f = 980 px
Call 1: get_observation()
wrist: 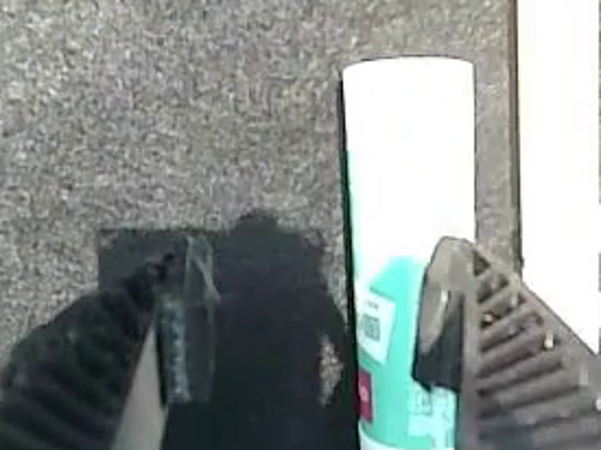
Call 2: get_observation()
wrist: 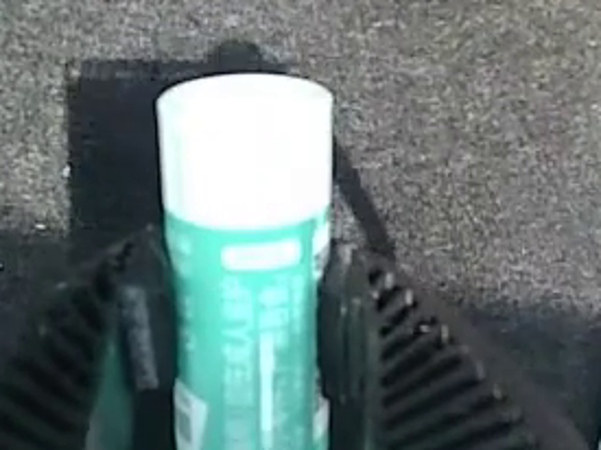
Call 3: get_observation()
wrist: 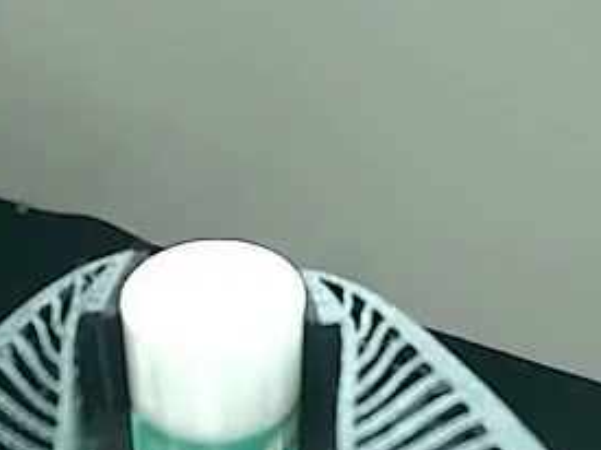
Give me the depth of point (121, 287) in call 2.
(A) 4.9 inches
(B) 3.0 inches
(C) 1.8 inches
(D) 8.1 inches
A
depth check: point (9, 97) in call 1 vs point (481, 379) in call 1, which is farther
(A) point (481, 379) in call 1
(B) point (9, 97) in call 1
B
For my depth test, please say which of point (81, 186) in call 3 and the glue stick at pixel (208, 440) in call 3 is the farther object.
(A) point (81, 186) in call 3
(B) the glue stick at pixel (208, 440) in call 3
A
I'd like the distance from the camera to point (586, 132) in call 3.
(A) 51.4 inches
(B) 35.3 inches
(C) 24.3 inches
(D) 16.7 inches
D
